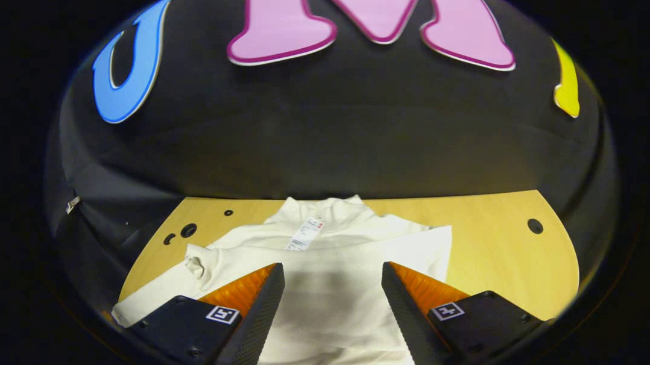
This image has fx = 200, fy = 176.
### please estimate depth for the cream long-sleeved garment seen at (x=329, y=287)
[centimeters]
roughly 24.7 cm

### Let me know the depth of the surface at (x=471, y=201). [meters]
roughly 0.355 m

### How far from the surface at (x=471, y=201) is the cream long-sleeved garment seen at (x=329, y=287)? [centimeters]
roughly 37.3 cm

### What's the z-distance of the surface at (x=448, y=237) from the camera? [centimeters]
roughly 26.2 cm

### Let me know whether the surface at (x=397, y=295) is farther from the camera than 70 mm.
yes

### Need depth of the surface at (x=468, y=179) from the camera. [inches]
roughly 12.7 in

